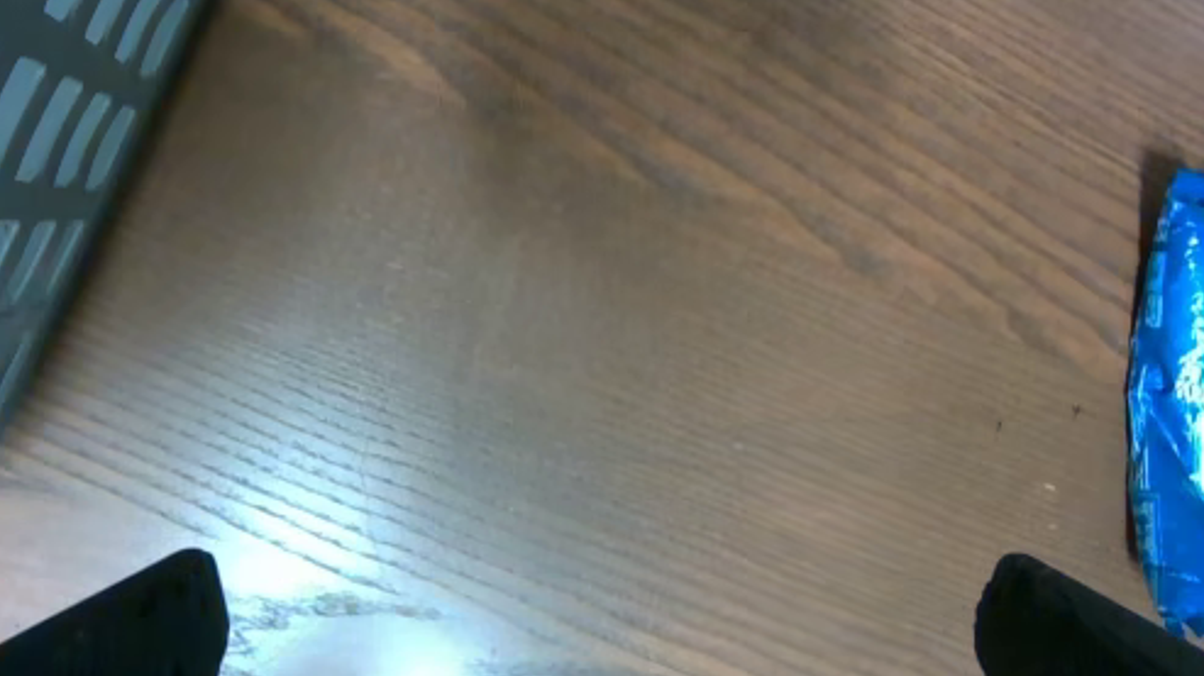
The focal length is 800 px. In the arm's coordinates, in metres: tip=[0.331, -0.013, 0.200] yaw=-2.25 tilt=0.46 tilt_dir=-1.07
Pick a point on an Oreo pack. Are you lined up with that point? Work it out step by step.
Oreo pack: pixel (1202, 355)
Spot straight below the gripper: (488, 388)
Offset right in the picture ≈ 0.299 m
Offset up in the picture ≈ 0.015 m
Picture right, in the arm's axes = (cos(yaw), sin(yaw)) = (cos(-2.25), sin(-2.25)) = (-0.628, -0.778)
Picture up, in the arm's axes = (-sin(yaw), cos(yaw)) = (0.778, -0.628)
Move = offset right * picture right + offset up * picture up = 0.299 * (-0.628, -0.778) + 0.015 * (0.778, -0.628) = (-0.176, -0.242) m
Target = tip + move = (0.331, -0.013) + (-0.176, -0.242) = (0.155, -0.255) m
Length of the move = sqrt((-0.176)^2 + (-0.242)^2) = 0.299 m
Lined up (within 0.02 m)? 0.299 >= 0.02, so no
